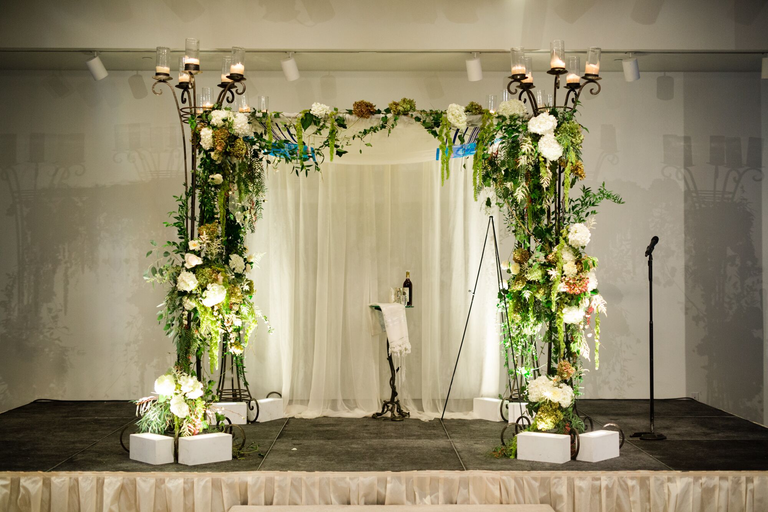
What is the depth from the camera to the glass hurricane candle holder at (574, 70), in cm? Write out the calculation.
Opposite edges: (574, 55), (573, 84)
Actual span parallel to the image plane ≈ 19.0 cm
Span in the image = √((574 - 573)² + (84 - 55)²) = 29 px
Focal length ≈ 630 px
Distance from the camera = focal length · actual span / span in the image = 630 · 19.0 / 29 = 412.8 cm
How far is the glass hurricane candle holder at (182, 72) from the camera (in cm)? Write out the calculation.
Opposite edges: (184, 56), (184, 84)
Actual span parallel to the image plane ≈ 18.9 cm
Span in the image = 84 - 56 = 28 px
Distance from the camera = focal length · actual span / span in the image = 630 · 18.9 / 28 = 425.2 cm
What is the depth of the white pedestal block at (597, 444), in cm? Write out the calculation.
Opposite edges: (579, 447), (619, 447)
Actual span parallel to the image plane ≈ 26.9 cm
Span in the image = 619 - 579 = 40 px
Distance from the camera = focal length · actual span / span in the image = 630 · 26.9 / 40 = 423.7 cm
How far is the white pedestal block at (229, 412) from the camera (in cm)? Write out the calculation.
Opposite edges: (212, 405), (247, 405)
Actual span parallel to the image plane ≈ 29.3 cm
Span in the image = 247 - 212 = 35 px
Distance from the camera = focal length · actual span / span in the image = 630 · 29.3 / 35 = 527.4 cm
